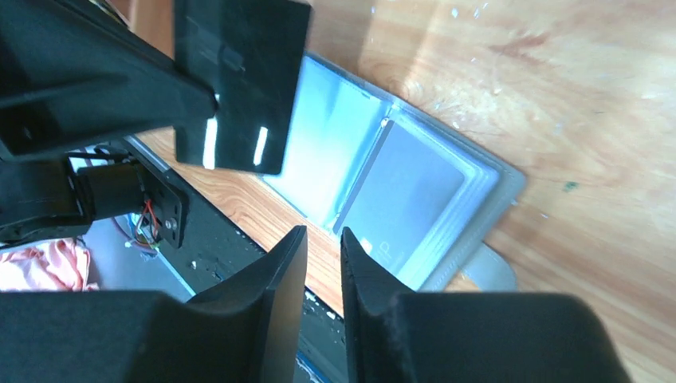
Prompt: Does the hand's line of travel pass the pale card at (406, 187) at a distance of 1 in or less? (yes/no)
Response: No.

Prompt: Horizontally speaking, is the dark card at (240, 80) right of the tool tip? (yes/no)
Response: No.

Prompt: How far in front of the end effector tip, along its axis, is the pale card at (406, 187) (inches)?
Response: Approx. 1.6 in.

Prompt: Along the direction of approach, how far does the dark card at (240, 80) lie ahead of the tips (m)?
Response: Looks like 0.049 m.

